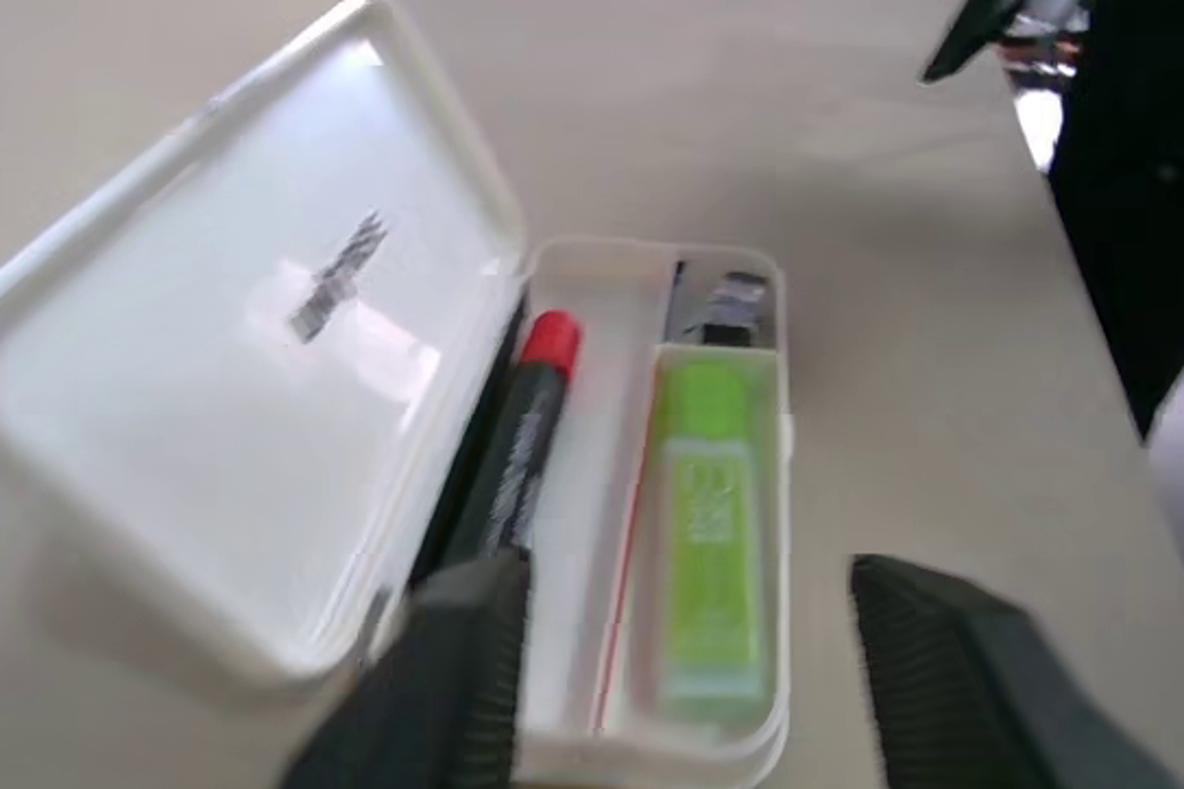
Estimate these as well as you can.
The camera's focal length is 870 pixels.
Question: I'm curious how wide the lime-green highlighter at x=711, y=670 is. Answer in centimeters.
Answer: 2.3 centimeters

